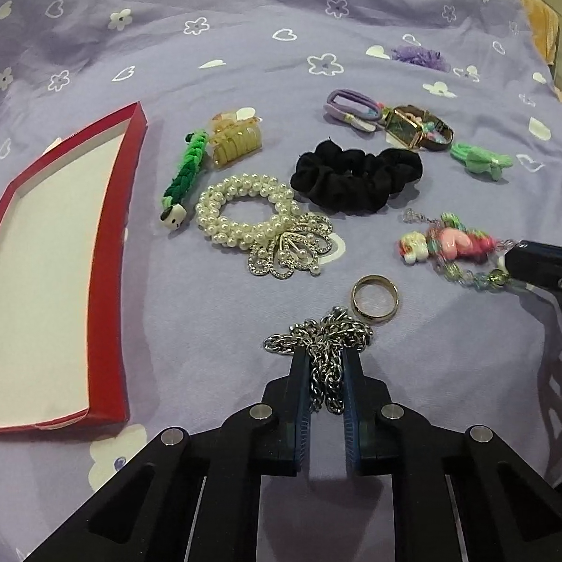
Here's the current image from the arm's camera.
how long is the black scrunchie
Looks like 6.9 centimetres.
